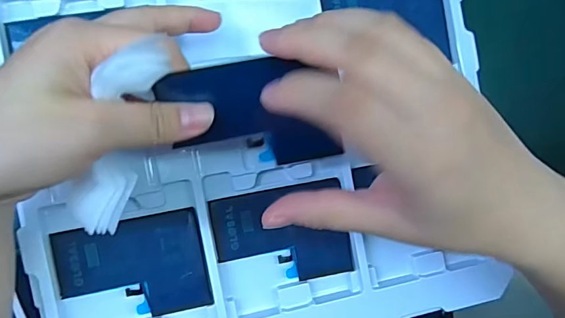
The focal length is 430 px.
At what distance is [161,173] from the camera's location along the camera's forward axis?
0.275m

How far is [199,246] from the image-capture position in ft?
0.933

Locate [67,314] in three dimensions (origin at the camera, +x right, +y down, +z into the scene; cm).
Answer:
(-13.8, 10.0, 27.7)

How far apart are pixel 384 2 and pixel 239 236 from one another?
19.5 cm

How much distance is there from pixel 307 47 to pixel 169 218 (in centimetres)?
16.0

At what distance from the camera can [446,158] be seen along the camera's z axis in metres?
0.169

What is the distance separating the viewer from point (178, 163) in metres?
0.277

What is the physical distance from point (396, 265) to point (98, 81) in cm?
23.5

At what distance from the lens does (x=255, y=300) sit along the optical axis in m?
0.295

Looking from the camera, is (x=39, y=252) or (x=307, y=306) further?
(x=307, y=306)

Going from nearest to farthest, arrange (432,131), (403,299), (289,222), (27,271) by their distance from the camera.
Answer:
(432,131) < (289,222) < (27,271) < (403,299)

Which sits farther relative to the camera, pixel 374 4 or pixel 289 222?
pixel 374 4

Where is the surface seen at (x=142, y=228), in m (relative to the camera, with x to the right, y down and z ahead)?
(-0.091, 0.045, 0.278)

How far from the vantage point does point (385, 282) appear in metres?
0.305

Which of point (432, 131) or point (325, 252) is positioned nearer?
point (432, 131)

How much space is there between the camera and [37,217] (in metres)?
0.263

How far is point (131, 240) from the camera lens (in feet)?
0.912

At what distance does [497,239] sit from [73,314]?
0.255 m

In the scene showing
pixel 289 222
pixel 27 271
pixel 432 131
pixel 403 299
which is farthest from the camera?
pixel 403 299

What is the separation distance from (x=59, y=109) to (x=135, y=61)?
0.036 m

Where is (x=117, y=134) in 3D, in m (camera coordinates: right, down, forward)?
(-0.071, -0.011, 0.187)

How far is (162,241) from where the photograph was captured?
281mm

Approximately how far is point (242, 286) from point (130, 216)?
88mm
